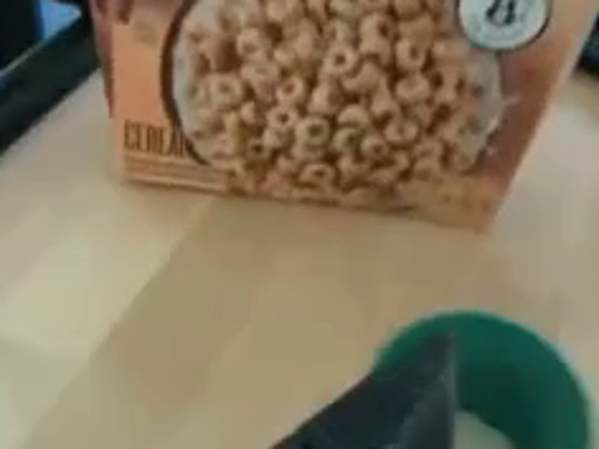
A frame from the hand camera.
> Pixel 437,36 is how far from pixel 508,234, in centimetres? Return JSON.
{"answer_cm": 13.5}
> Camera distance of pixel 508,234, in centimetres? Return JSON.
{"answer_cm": 45.8}
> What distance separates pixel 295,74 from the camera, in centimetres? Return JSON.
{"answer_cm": 39.8}
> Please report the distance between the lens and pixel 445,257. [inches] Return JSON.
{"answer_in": 17.4}
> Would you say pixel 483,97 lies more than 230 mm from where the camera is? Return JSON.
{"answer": true}
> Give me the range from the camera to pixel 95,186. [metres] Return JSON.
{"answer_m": 0.450}
